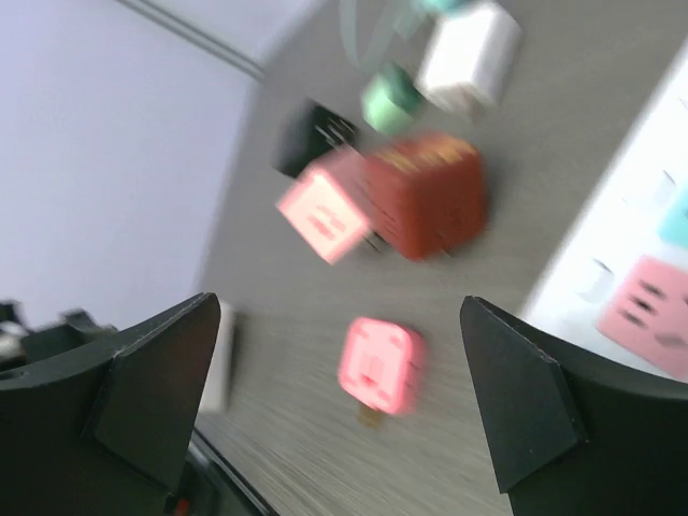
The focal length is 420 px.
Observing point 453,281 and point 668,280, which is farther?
point 453,281

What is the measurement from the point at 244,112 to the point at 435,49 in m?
0.706

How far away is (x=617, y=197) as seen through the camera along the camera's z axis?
0.175m

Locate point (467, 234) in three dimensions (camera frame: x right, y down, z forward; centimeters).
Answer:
(7.5, -1.4, 26.0)

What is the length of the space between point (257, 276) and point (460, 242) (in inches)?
13.54

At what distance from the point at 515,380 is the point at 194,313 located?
9.3 cm

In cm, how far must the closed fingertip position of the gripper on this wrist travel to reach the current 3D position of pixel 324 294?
24.9

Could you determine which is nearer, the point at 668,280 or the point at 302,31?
the point at 668,280

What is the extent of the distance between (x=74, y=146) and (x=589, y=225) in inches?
33.06

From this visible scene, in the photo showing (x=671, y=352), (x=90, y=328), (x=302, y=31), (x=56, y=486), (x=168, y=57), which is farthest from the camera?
(x=168, y=57)

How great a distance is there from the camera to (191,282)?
84.2 cm

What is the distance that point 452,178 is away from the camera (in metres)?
0.237

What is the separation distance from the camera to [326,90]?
21.11 inches

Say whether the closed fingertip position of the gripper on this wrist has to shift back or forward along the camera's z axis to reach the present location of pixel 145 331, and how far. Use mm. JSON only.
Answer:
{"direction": "back", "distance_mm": 43}

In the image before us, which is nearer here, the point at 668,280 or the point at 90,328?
the point at 668,280

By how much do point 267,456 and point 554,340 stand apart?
0.363m

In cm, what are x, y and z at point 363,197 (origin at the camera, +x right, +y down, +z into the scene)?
(1.4, -4.5, 31.4)

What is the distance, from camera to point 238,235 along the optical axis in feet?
2.200

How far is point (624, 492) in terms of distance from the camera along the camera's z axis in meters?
0.067

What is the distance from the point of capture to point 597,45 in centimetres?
23.1

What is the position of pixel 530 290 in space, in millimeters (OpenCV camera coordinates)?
(99, 18, 223)

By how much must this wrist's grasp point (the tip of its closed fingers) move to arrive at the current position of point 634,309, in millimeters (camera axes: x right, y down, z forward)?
(111, 1, 7)

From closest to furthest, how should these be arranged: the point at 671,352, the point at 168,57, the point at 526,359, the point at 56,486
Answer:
1. the point at 56,486
2. the point at 526,359
3. the point at 671,352
4. the point at 168,57

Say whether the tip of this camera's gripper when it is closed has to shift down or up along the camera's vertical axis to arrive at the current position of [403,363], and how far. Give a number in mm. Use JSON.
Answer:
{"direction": "down", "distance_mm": 50}

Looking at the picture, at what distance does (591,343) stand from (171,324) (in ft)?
0.503

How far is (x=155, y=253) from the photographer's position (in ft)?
2.656

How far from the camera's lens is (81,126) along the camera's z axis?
2.476ft
